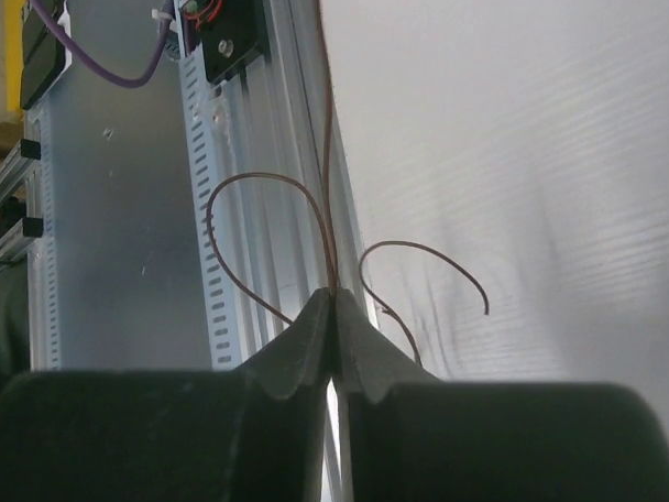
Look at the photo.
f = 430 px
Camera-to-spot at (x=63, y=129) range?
Approx. 60.4 cm.
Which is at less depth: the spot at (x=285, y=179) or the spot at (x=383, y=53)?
The spot at (x=383, y=53).
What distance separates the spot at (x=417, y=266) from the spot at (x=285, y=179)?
Approx. 12.5 cm.
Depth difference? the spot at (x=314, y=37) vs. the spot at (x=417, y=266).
Approx. 6.3 cm.
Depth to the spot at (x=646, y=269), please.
Approx. 17.9 cm.
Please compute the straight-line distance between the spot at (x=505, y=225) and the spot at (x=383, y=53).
Approx. 13.5 cm.
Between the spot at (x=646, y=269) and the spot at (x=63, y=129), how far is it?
Approx. 69.2 cm.
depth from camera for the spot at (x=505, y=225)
Approx. 21.6 cm.
